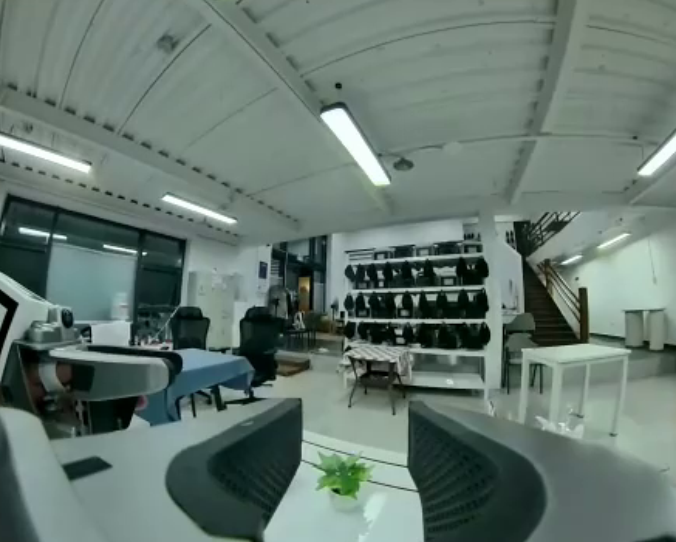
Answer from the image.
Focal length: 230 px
Is the gap between the camera and point column 269, row 260 smaller than 2 m?
=> No.
Is the gap between the camera and point column 324, row 281 smaller than 2.6 m?
=> No.
Is the gap between the camera and point column 200, row 265 smaller than 2.2 m?
=> No.
Is the gap between the camera and point column 240, row 260 smaller than 13 m?
=> Yes.
Is the gap between the camera and point column 390, row 315 smaller than 6.8 m?
=> Yes.
Is the gap between the camera and point column 494, row 265 smaller than 1 m?
=> No.
